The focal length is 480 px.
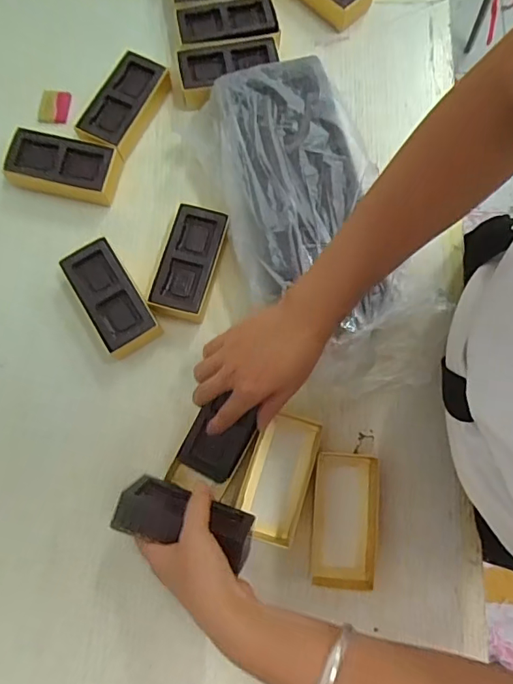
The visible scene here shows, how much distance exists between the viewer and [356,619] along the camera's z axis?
439mm

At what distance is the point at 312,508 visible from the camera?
46.5cm

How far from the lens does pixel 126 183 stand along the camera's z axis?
1.741ft

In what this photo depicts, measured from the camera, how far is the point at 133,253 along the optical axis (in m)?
0.524

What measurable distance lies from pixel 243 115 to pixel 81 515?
16.91 inches

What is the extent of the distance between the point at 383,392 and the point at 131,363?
25.8cm

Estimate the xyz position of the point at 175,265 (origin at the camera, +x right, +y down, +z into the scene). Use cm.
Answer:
(-8.2, -7.8, 48.7)

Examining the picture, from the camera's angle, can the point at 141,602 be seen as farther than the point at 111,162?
No

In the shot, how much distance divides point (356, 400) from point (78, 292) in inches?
11.83

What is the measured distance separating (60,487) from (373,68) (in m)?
0.579

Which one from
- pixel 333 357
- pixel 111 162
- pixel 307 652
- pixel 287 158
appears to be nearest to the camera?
pixel 307 652

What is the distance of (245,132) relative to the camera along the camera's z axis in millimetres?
475

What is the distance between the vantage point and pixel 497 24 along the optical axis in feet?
4.684

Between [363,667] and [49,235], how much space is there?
49.0cm

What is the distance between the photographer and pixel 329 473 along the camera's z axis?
0.472 m

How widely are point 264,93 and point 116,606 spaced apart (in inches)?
20.60

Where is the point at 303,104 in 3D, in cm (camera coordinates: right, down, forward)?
(4.8, -24.2, 49.0)

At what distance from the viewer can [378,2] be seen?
0.593 meters

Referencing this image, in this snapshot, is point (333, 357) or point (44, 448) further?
point (44, 448)

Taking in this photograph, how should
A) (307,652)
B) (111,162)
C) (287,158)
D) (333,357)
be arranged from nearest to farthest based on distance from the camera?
(307,652) < (333,357) < (287,158) < (111,162)

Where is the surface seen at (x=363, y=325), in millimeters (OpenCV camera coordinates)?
(95, -15, 429)

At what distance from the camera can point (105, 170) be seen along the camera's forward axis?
20.17 inches

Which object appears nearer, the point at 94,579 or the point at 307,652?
the point at 307,652
